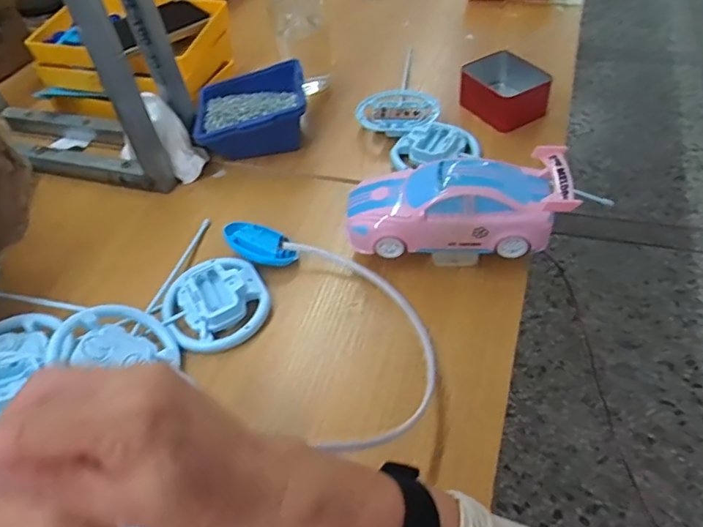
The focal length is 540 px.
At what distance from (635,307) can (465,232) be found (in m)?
1.025

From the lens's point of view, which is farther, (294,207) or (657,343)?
(657,343)

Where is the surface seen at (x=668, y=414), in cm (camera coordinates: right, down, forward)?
(67.9, 32.4, 116.2)

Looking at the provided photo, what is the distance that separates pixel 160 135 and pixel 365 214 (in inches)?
11.37

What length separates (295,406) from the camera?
46.4 centimetres

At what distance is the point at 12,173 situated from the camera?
1.767ft

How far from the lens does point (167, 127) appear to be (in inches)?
25.13

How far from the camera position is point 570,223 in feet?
5.061

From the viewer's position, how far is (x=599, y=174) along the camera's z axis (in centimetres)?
152.0

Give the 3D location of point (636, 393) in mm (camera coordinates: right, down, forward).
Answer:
(628, 287, 1197)

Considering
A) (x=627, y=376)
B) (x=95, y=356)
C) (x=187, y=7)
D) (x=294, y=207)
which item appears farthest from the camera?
(x=627, y=376)

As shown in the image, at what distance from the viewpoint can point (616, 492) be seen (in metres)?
1.086

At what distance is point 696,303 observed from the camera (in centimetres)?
131.1

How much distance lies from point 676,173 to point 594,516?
2.993ft

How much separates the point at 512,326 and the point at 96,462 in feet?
1.144

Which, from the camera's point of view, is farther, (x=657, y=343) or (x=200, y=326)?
(x=657, y=343)

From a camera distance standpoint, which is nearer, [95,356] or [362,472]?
[362,472]

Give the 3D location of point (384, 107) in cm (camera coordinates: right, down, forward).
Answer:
(4.2, -19.8, 69.1)

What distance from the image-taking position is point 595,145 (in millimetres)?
1495

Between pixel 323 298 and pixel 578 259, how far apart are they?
42.65 inches

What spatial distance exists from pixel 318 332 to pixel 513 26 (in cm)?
59.1

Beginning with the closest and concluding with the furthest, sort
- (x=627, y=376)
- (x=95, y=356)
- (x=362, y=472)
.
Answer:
(x=362, y=472) → (x=95, y=356) → (x=627, y=376)

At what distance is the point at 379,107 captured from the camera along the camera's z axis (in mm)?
690
